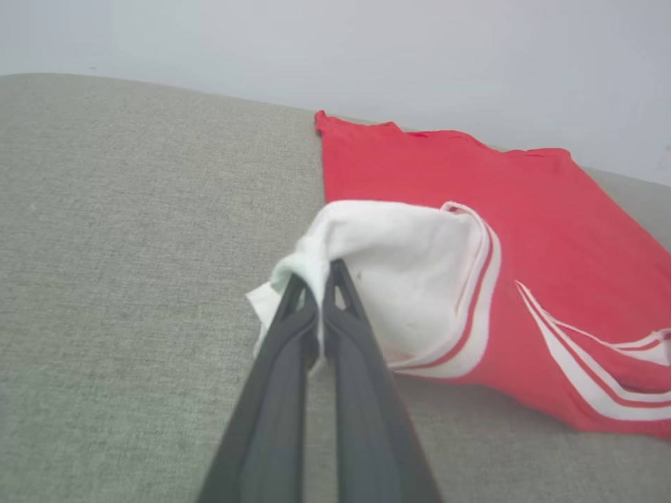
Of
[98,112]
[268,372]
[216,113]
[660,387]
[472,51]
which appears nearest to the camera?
[268,372]

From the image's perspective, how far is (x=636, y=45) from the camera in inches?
21.45

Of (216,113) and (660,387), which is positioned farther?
(216,113)

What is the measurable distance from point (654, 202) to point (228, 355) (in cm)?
55.7

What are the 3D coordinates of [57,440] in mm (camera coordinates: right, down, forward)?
(-117, 80, 140)

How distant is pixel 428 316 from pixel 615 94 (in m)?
0.750

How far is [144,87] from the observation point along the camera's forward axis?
380 mm

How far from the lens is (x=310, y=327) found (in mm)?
78

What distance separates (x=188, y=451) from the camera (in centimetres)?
14.8

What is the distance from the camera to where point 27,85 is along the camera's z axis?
341mm

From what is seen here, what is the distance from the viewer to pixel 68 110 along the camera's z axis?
0.307 metres

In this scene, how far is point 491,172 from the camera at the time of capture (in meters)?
0.377

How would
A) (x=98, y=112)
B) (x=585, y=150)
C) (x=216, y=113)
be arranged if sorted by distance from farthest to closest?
1. (x=585, y=150)
2. (x=216, y=113)
3. (x=98, y=112)

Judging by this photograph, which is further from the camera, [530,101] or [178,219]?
[530,101]

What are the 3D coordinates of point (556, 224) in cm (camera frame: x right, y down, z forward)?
(21.3, -2.6, 32.6)

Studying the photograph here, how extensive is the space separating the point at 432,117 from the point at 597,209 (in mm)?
348

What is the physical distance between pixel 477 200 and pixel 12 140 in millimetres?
401

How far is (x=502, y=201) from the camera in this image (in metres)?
0.334

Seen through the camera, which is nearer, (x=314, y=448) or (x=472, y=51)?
(x=314, y=448)

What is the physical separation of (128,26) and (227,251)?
52.2 centimetres

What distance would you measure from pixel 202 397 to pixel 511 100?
0.679 m

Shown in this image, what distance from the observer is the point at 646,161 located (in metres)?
0.703

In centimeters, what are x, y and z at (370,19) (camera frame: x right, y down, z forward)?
(5.4, -36.0, 51.2)
